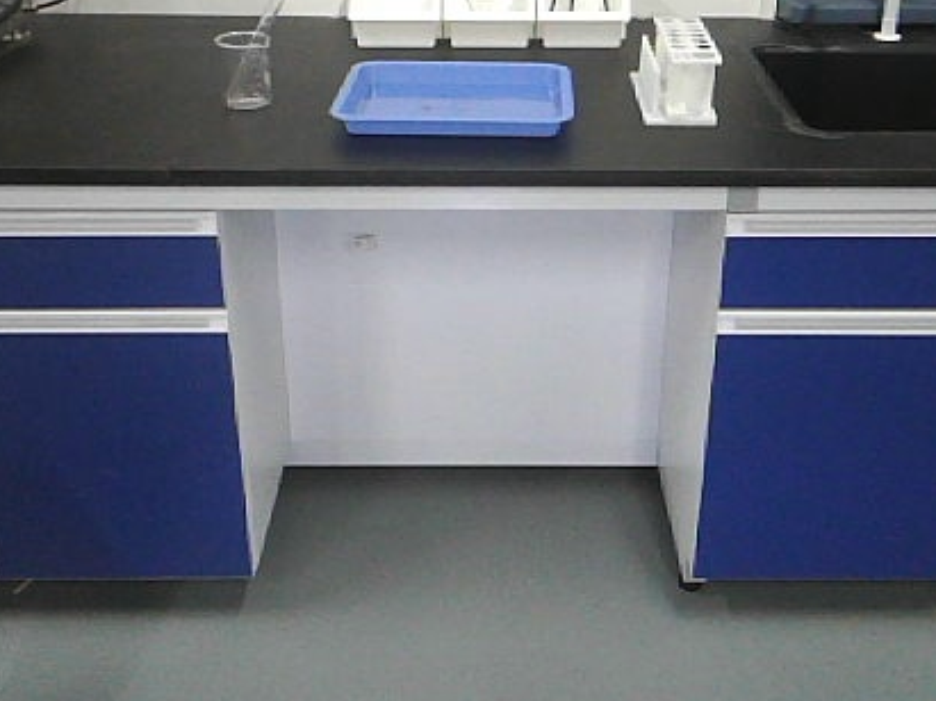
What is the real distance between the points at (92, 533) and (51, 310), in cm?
38.1
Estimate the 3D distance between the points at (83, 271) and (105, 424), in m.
0.249
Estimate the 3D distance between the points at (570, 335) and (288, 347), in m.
0.482
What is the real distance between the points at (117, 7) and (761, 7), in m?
1.192
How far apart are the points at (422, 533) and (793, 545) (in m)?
0.629
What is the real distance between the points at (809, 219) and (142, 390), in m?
0.945
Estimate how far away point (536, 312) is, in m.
1.899
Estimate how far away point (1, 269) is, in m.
1.507
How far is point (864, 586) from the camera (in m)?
1.797
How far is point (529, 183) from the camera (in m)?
1.432
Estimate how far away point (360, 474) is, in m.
2.054
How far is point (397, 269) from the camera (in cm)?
187.6
